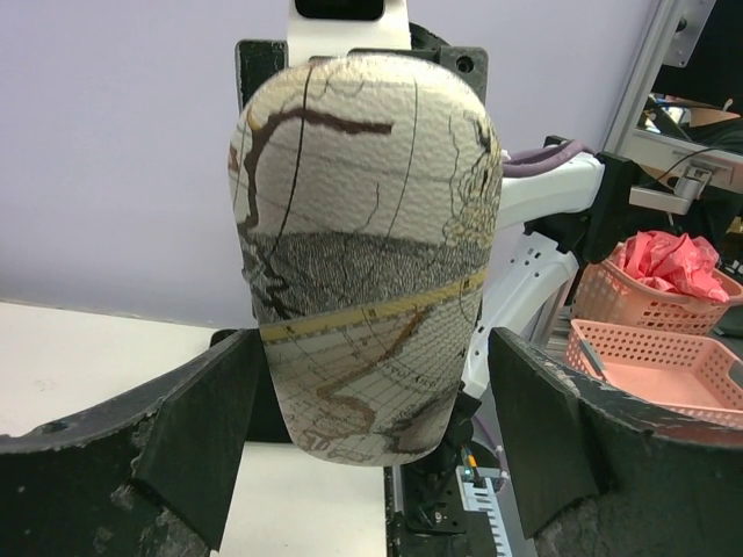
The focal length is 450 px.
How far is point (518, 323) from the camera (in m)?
0.489
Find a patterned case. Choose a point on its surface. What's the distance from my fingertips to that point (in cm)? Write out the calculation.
Where the fingertips would meet: at (371, 336), depth ~ 14.9 cm
Patterned case: at (365, 156), depth ~ 8.4 cm
Forward = object depth - fingertip depth = 8.4 - 14.9 = -6.5 cm
Right of the fingertips ~ 0.0 cm
Down from the fingertips ~ -4.2 cm
Straight-line distance = sqrt(forward**2 + right**2 + down**2) = sqrt((-6.5)**2 + 0.0**2 + (-4.2)**2) = 7.7 cm
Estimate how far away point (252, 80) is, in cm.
17.8
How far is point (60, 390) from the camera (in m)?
0.591
